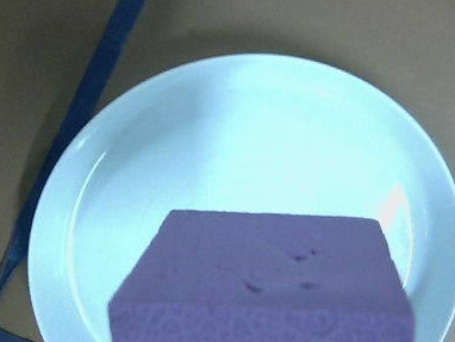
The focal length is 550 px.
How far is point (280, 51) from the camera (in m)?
0.23
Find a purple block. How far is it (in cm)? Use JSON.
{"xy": [261, 327], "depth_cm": 11.1}
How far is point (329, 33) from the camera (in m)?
0.23
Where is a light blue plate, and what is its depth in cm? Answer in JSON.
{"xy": [248, 131], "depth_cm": 23.4}
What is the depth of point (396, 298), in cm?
11.3
